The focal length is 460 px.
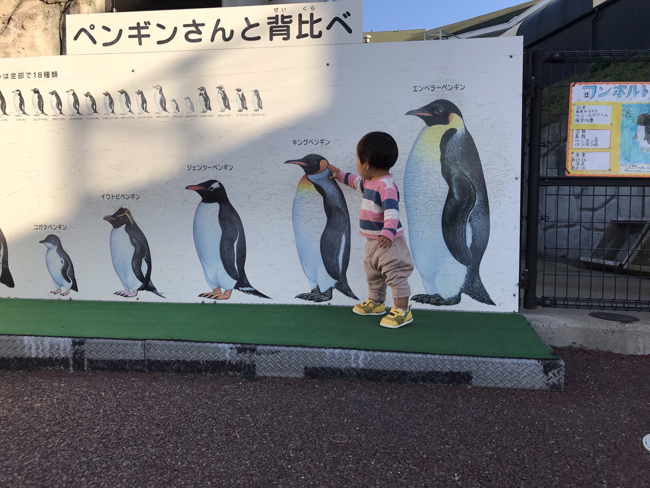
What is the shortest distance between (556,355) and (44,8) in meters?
6.08

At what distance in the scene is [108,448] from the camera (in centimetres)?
216

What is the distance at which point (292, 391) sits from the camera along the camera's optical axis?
2.76 meters

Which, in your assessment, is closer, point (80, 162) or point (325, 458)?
point (325, 458)

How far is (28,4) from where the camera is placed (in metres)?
5.12

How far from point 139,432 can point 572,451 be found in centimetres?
207

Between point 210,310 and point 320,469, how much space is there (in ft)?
6.91

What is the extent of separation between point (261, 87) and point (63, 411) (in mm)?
2793

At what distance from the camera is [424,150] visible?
3.79 meters

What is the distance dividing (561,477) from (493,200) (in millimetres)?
2264

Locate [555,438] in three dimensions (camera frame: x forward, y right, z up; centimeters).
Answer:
(225, 112, -94)

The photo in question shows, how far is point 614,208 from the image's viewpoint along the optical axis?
616 cm

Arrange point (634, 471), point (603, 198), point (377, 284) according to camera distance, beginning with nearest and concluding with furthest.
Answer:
point (634, 471) < point (377, 284) < point (603, 198)

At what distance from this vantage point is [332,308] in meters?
3.86

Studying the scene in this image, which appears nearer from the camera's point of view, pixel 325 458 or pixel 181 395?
pixel 325 458

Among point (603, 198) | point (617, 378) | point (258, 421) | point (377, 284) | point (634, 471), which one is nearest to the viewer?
point (634, 471)

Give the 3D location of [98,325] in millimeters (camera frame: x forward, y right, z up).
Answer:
(3442, -1680, -602)

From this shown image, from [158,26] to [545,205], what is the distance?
11.8ft

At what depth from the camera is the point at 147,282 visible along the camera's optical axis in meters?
4.18

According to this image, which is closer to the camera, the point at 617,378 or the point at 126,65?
the point at 617,378

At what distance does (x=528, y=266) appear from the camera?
3.76 m

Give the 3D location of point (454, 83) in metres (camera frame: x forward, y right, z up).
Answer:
(3.73, 1.04, 1.29)

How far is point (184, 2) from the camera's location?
272 inches
